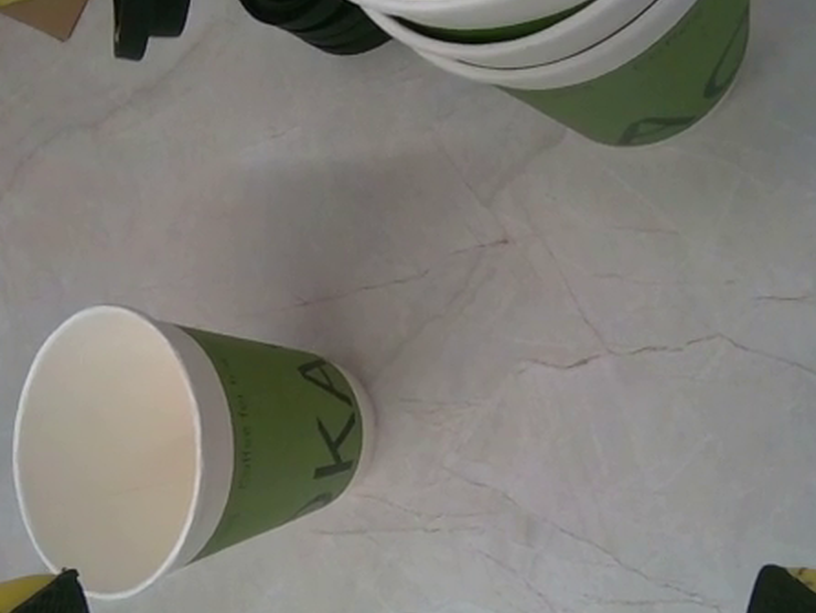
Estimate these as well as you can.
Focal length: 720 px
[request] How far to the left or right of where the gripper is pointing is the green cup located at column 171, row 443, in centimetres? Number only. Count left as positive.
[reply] 8.9
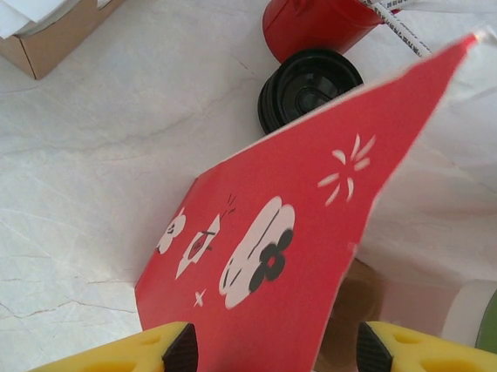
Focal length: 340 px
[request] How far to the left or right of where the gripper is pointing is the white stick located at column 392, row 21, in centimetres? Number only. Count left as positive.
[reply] -8.2
